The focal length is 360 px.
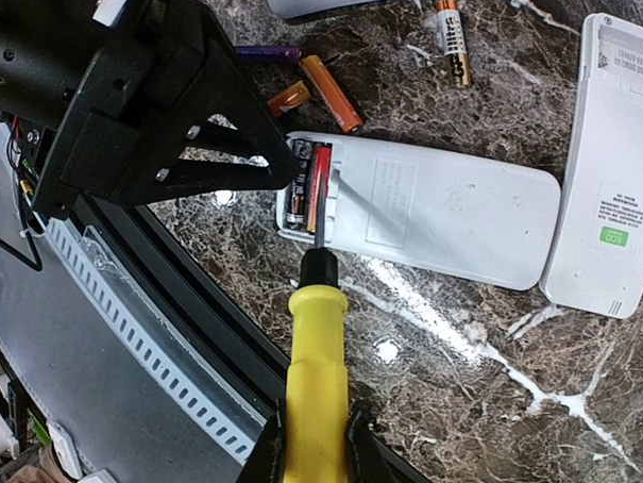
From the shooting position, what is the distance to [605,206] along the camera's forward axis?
0.409 ft

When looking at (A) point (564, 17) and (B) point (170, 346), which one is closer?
(A) point (564, 17)

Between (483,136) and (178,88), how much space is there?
13.1 centimetres

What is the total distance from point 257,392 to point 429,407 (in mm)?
118

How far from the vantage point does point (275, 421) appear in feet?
0.266

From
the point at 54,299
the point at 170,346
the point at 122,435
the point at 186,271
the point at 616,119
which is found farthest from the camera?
the point at 122,435

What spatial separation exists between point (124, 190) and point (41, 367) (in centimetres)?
44.5

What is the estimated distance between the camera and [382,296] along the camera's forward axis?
0.620ft

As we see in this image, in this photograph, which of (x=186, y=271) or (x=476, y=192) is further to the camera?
(x=186, y=271)

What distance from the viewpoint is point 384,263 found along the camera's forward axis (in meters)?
0.184

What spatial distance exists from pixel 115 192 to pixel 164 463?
0.334 meters

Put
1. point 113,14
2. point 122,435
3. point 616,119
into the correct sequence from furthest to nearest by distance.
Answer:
point 122,435 > point 616,119 > point 113,14

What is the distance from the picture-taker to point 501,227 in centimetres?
14.3

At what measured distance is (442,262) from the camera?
15.6 centimetres

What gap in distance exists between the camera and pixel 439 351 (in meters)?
0.185

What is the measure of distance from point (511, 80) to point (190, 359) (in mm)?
267

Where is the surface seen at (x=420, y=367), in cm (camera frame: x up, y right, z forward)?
(-7.1, 5.6, 19.1)

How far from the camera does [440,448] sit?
20.0 cm

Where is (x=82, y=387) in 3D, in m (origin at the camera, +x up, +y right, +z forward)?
(-0.169, -0.276, 0.335)

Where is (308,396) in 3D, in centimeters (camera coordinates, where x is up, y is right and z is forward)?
(-3.9, -0.3, 8.6)

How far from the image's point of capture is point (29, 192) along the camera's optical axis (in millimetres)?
285

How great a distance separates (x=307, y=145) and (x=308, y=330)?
0.316ft

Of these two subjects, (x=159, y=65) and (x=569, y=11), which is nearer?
(x=159, y=65)
